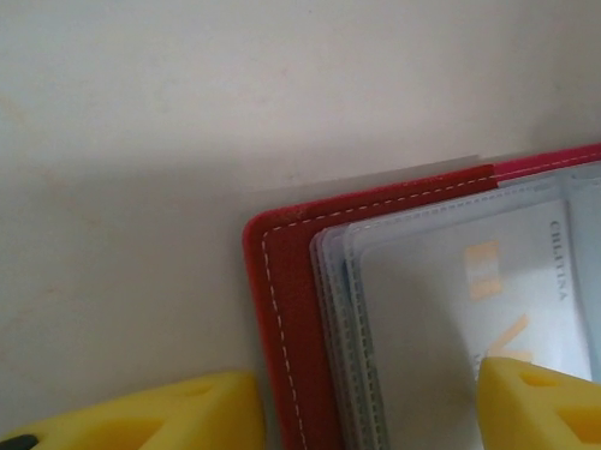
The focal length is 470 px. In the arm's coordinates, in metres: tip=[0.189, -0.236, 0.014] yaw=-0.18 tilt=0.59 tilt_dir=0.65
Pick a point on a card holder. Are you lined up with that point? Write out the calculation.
Card holder: at (284, 315)
Going straight down, the gripper lands at: (363, 381)
Offset right in the image ≈ -0.017 m
Offset up in the image ≈ 0.016 m
Image right, in the arm's axes = (cos(yaw), sin(yaw)) = (cos(-0.18), sin(-0.18)) = (0.984, -0.179)
Image up, in the arm's axes = (-sin(yaw), cos(yaw)) = (0.179, 0.984)
Move = offset right * image right + offset up * image up = -0.017 * (0.984, -0.179) + 0.016 * (0.179, 0.984) = (-0.014, 0.019) m
New position = tip + move = (0.189, -0.236) + (-0.014, 0.019) = (0.175, -0.217) m
Distance to move = sqrt((-0.014)^2 + 0.019^2) = 0.024 m
Lined up (within 0.02 m)? 0.024 >= 0.02, so no
